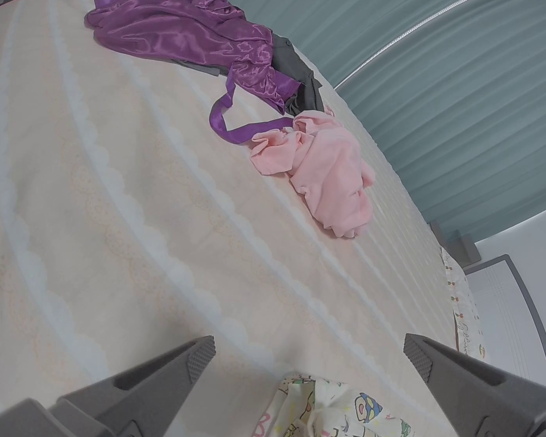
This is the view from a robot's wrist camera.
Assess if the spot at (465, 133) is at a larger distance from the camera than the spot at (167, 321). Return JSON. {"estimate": true}
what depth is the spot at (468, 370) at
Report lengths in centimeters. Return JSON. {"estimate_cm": 3}
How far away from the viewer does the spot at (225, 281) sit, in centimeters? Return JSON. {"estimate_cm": 16}
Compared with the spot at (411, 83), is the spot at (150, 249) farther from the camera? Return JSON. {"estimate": false}
